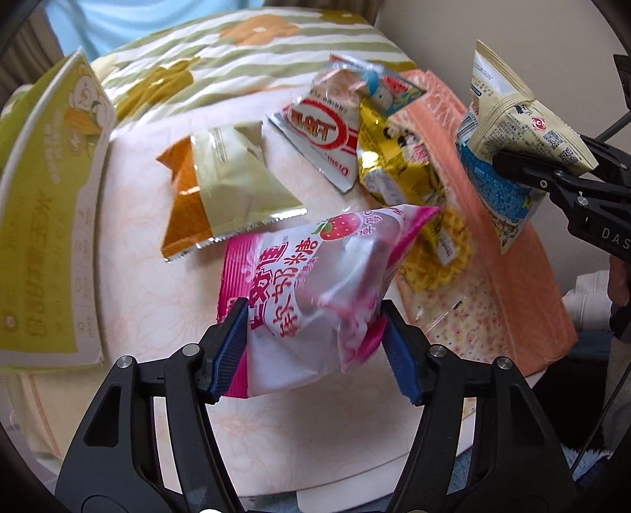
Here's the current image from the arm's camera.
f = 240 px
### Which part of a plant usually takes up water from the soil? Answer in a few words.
The roots

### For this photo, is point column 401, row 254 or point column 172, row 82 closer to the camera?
point column 401, row 254

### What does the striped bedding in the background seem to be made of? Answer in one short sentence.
It seems to be made of fabric.

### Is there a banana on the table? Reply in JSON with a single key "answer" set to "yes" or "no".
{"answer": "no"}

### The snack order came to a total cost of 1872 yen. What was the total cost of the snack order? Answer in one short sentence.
The total cost was 1872 yen.

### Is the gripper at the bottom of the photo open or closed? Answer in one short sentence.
The gripper is open, with its two jaws spread apart.

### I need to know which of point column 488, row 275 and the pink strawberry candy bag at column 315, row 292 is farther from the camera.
point column 488, row 275

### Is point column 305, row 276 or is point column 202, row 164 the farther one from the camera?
point column 202, row 164

